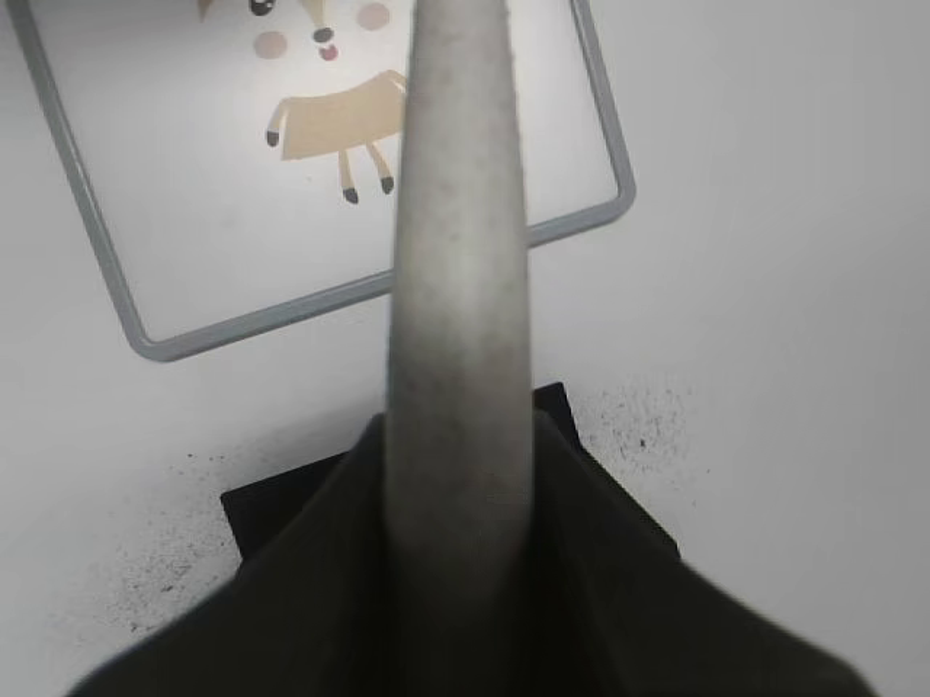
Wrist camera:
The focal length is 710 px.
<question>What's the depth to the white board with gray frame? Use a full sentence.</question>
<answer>The photo places the white board with gray frame at a depth of 29.5 centimetres.</answer>
